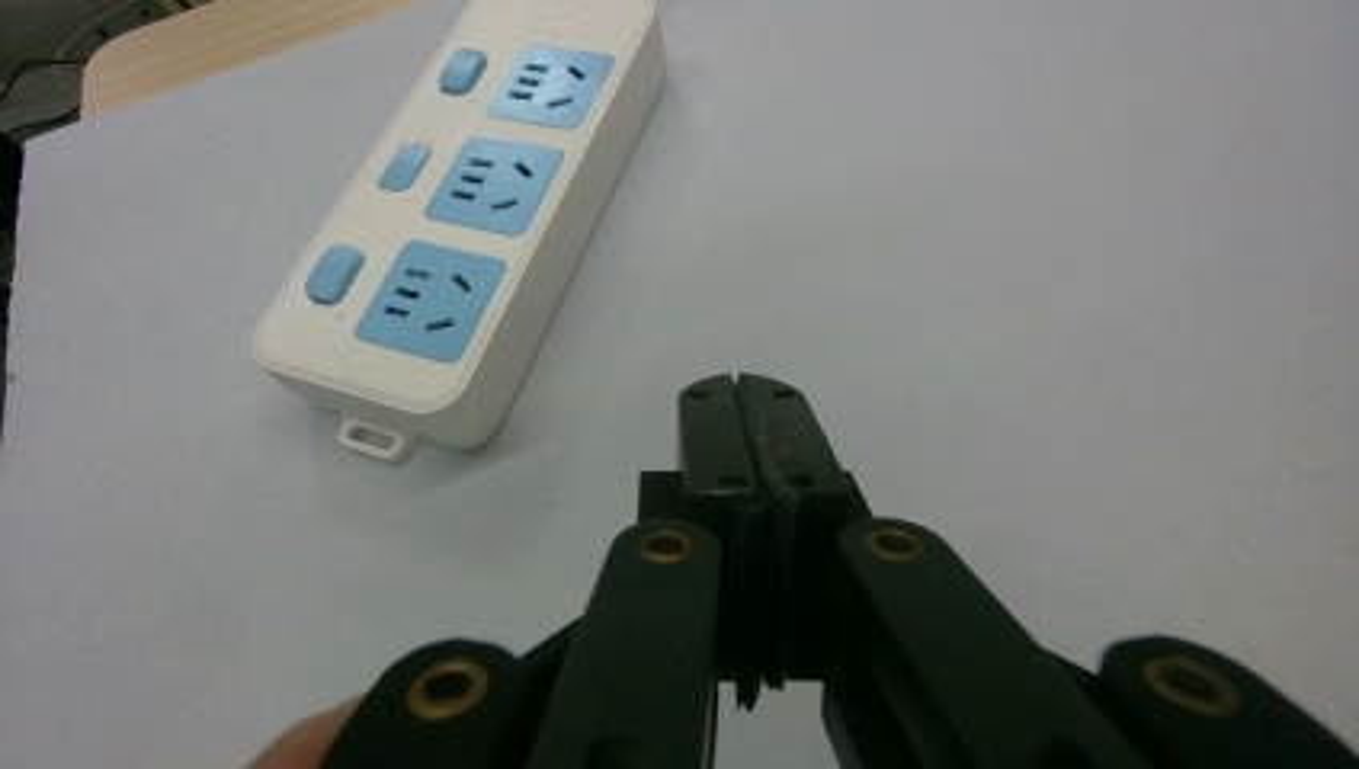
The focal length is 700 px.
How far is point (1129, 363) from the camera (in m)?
0.19
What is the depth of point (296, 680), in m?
0.18
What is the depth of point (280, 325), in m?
0.20
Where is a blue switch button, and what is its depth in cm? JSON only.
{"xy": [331, 277], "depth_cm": 19.7}
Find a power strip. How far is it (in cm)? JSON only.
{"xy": [408, 315], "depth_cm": 19.0}
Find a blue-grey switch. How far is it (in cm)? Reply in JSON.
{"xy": [408, 161], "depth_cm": 21.6}
